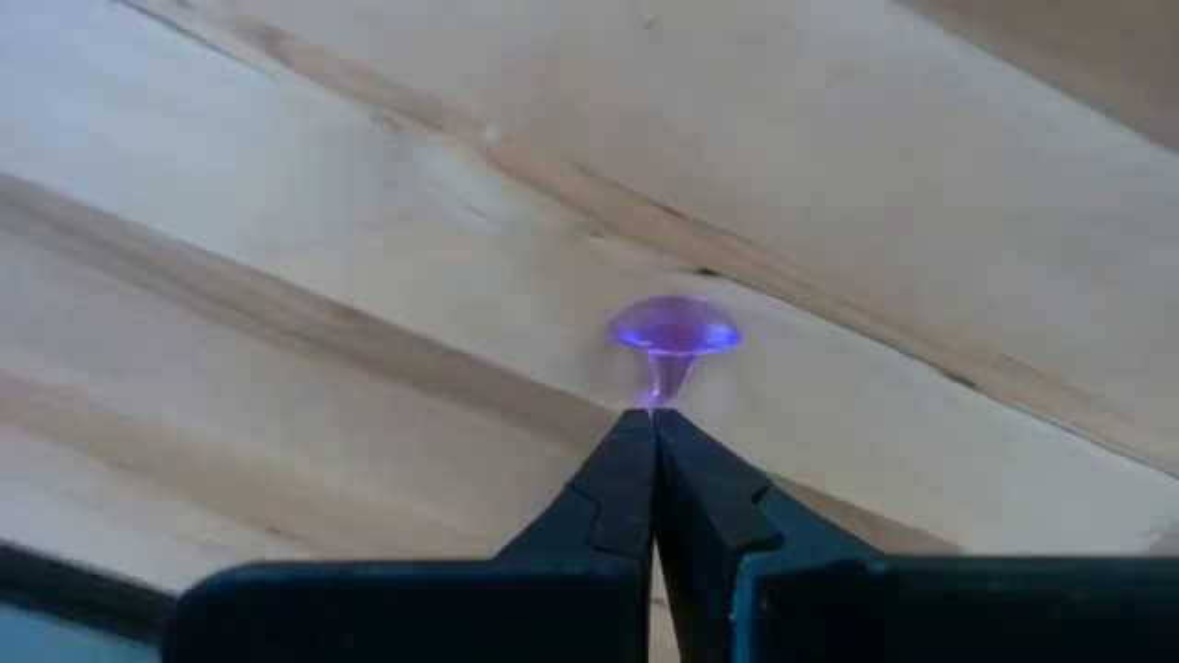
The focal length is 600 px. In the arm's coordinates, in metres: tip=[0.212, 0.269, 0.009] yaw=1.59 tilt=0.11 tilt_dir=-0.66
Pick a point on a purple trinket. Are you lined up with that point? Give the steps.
Purple trinket: pixel (673, 339)
Going straight down, the gripper lands at: (656, 387)
Offset right in the image ≈ 0.002 m
Offset up in the image ≈ 0.011 m
Image right, in the arm's axes = (cos(yaw), sin(yaw)) = (cos(1.59), sin(1.59)) = (-0.019, 1.000)
Image up, in the arm's axes = (-sin(yaw), cos(yaw)) = (-1.000, -0.019)
Move = offset right * image right + offset up * image up = 0.002 * (-0.019, 1.000) + 0.011 * (-1.000, -0.019) = (-0.011, 0.002) m
New position = tip + move = (0.212, 0.269) + (-0.011, 0.002) = (0.201, 0.271) m
Length of the move = sqrt((-0.011)^2 + 0.002^2) = 0.011 m
Lined up (within 0.02 m)? 0.011 < 0.02, so yes
